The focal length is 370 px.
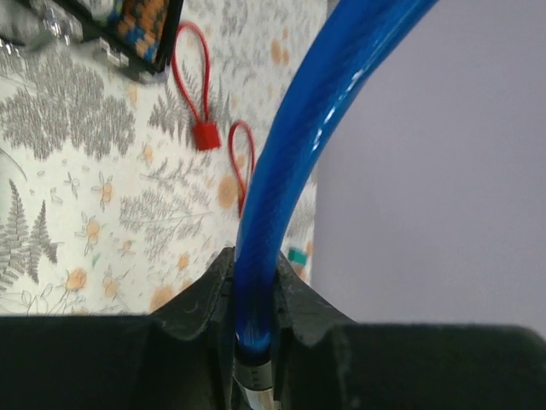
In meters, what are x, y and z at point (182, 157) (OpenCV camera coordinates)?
(-0.101, -0.053, 0.406)

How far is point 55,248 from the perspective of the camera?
0.275 m

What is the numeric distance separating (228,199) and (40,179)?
0.860 ft

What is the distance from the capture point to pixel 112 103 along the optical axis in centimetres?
31.6

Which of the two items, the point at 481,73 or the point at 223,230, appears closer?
the point at 223,230

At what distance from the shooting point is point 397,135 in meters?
0.793

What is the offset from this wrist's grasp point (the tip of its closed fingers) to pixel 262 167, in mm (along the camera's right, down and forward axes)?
(6, -29, -63)

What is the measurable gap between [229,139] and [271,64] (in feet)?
0.597

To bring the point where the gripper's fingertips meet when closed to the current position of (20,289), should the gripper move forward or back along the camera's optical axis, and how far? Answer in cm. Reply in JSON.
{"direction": "forward", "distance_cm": 10.3}

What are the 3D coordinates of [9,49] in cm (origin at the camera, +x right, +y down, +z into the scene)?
(-17.7, -10.4, 23.6)

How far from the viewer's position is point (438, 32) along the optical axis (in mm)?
758

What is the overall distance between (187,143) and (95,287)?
0.598 feet

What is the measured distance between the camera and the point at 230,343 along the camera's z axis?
101 mm

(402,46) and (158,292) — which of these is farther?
(402,46)

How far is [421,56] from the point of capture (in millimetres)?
773

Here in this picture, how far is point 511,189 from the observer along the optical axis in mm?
707

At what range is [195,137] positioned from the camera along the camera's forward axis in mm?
420

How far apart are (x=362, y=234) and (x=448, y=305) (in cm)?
22.1

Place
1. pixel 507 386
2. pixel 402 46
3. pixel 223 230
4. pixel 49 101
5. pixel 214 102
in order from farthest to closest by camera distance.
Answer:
pixel 402 46, pixel 223 230, pixel 214 102, pixel 49 101, pixel 507 386

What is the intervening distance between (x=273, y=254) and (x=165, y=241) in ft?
1.035

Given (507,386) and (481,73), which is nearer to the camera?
(507,386)

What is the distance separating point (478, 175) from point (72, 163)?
2.348 ft

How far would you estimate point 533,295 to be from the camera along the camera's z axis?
2.270 feet

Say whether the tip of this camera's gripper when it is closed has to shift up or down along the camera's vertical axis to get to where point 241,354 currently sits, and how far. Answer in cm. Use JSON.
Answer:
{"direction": "down", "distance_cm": 2.6}

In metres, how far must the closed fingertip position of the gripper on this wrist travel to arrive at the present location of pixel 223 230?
0.348

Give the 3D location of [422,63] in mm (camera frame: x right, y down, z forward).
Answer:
(308, -292, 772)

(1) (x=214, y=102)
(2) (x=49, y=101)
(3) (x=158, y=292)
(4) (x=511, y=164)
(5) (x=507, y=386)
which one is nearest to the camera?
(5) (x=507, y=386)
